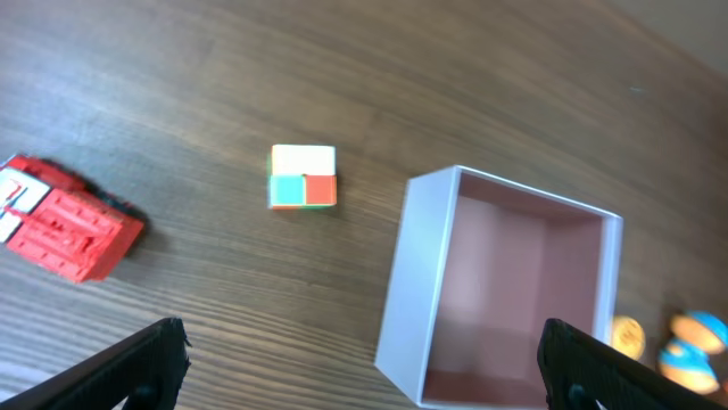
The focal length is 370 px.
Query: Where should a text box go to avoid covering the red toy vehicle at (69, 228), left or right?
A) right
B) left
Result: A) right
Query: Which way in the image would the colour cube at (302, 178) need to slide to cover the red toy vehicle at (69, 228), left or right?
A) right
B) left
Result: B) left
